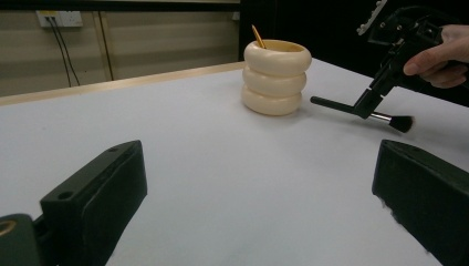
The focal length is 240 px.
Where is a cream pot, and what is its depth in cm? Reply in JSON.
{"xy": [275, 78], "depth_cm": 34.5}
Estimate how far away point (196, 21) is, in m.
1.61
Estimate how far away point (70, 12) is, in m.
1.18
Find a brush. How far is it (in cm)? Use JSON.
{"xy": [400, 123], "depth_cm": 34.0}
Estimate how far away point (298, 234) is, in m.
0.20
